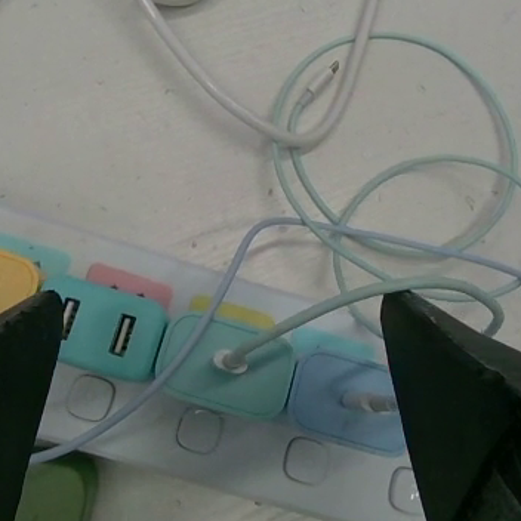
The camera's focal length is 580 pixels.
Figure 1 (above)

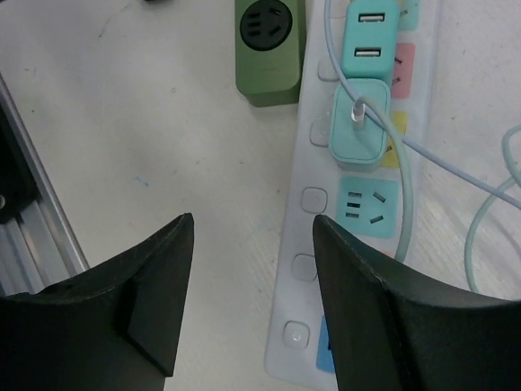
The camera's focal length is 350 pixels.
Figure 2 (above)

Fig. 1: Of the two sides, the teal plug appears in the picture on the left.
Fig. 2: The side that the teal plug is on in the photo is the right.
